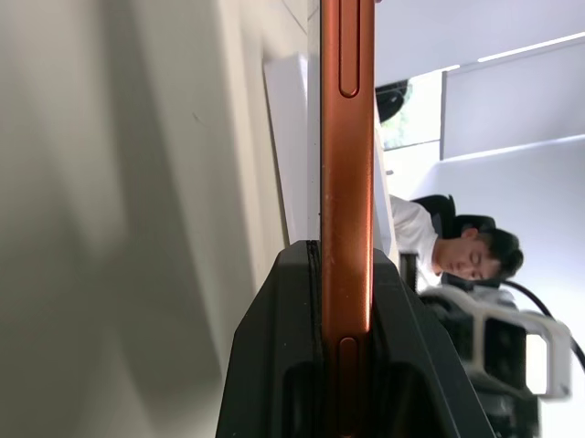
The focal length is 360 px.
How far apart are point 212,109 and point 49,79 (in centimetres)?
8.1

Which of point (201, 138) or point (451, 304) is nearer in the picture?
point (201, 138)

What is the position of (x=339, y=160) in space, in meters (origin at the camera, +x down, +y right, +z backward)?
(-0.011, 0.008, -0.065)

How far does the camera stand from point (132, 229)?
11.3 cm

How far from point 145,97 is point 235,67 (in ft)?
0.28

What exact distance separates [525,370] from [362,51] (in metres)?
0.22

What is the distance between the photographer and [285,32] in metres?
0.29

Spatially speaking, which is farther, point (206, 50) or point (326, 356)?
point (206, 50)

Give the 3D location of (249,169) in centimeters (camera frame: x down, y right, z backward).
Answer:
(-2.8, -2.4, -19.7)

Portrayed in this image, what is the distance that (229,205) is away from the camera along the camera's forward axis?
0.17m

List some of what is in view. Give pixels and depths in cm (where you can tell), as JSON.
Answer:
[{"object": "person", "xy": [457, 252]}, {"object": "phone", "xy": [347, 136], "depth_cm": 6.6}]

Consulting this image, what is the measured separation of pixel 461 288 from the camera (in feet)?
0.96

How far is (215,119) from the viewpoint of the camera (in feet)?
0.56

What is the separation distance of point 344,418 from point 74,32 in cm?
12.3

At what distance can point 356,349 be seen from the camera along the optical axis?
0.207 ft

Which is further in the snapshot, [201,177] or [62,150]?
[201,177]

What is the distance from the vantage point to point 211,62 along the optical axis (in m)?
0.17

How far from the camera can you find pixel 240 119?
0.642 ft
